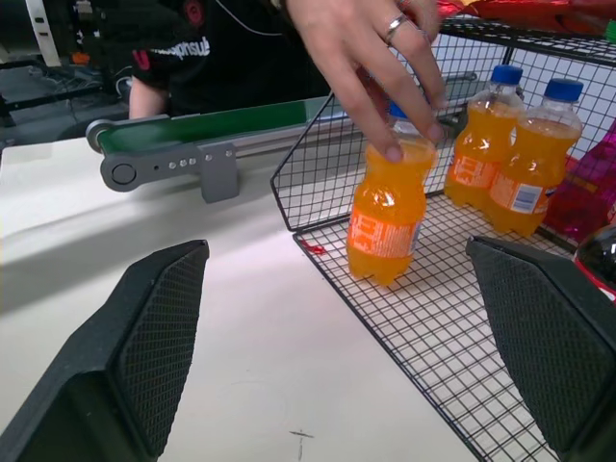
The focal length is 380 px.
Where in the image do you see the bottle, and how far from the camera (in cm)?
[385,226], 31.2 cm

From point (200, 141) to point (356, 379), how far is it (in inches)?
12.05

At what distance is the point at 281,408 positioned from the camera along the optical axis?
10.33 inches

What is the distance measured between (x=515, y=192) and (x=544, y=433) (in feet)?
1.211

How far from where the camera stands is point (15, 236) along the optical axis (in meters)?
0.415

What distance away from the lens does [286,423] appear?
253mm

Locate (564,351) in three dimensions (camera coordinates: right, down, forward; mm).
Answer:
(46, 21, 66)

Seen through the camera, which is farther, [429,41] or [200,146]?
[200,146]

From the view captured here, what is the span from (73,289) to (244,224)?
0.183 m

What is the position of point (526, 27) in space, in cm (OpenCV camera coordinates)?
(16.7, -15.2, 28.1)

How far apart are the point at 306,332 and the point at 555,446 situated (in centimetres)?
25.7

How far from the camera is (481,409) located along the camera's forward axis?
266 mm

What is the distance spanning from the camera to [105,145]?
409 millimetres

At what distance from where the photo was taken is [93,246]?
405 millimetres

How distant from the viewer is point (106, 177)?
0.375 m

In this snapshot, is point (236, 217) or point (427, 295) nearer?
point (427, 295)

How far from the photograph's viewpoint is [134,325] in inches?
2.46

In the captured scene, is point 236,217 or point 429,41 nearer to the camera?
point 429,41
